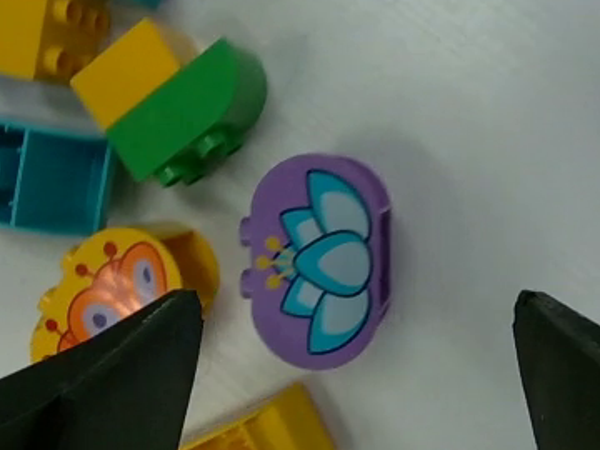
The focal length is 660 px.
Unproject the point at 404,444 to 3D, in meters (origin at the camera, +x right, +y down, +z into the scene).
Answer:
(0.035, 0.073, 0.219)

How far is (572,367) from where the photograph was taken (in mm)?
104

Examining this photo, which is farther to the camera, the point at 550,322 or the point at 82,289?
the point at 82,289

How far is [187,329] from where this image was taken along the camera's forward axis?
0.14 metres

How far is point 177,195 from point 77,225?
0.115 ft

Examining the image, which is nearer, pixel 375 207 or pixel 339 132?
pixel 375 207

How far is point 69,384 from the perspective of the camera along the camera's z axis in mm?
95

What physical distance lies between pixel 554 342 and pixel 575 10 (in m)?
0.13

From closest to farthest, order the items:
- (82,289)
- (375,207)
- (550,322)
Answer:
(550,322) < (375,207) < (82,289)

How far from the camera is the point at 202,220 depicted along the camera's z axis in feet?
0.75

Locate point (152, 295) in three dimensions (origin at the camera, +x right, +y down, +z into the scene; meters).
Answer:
(-0.044, 0.021, 0.203)

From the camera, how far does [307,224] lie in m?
0.19

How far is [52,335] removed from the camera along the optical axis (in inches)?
8.35

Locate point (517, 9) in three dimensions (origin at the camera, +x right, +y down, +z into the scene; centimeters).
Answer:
(6.8, -6.8, 20.0)

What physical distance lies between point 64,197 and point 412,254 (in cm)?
11.1

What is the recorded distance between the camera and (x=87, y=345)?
0.369 feet

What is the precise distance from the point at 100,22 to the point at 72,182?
5.8 cm

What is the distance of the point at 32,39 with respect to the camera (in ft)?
0.67

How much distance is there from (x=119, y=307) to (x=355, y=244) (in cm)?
7.6

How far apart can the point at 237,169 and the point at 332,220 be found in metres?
0.05

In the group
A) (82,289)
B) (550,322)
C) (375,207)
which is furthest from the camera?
(82,289)

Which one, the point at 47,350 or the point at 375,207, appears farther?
the point at 47,350

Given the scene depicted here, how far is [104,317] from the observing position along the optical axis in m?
0.21
